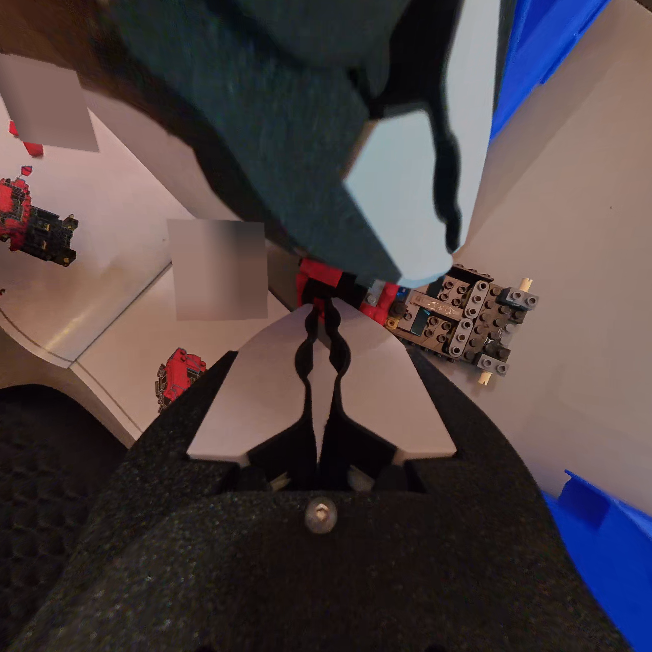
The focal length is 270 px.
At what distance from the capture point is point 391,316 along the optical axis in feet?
0.518

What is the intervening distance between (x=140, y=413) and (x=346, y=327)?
15.3cm

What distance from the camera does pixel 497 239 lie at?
0.170 m

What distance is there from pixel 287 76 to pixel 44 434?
22.9 cm

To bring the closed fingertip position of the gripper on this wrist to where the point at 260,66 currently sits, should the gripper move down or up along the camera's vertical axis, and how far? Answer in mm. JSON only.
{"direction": "up", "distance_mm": 20}

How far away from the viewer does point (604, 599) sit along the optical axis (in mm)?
99

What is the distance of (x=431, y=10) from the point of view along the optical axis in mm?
55

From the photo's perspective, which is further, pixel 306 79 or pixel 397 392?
pixel 397 392

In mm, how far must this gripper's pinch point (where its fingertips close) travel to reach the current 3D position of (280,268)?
51

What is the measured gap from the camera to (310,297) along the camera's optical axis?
0.494 ft

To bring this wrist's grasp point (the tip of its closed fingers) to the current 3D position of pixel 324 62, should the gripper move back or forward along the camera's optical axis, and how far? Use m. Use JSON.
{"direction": "back", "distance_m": 0.109}

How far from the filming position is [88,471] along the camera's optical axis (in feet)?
0.526

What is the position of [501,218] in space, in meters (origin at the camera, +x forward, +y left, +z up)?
(0.170, -0.109, 0.067)

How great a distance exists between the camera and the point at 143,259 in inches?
6.91

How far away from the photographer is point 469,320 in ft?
0.514

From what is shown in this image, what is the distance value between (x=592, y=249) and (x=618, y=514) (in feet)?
0.468

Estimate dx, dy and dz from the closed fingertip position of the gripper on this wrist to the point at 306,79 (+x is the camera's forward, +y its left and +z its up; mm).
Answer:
(-108, 2, 23)

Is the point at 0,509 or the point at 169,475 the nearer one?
the point at 169,475

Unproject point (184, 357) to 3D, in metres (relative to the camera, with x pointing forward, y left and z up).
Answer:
(0.175, 0.090, -0.020)

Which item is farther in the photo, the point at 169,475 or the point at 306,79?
the point at 169,475

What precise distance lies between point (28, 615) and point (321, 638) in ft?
0.781

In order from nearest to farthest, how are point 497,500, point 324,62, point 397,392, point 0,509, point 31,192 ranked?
point 324,62, point 497,500, point 397,392, point 0,509, point 31,192

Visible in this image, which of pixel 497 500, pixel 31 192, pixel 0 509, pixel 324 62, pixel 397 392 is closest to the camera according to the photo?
pixel 324 62

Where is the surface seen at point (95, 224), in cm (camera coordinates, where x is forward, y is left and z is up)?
(17.7, 14.9, 6.6)

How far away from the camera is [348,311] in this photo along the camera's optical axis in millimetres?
116

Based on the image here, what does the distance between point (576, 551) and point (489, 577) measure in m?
0.124

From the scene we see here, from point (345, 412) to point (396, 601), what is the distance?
3.7 centimetres
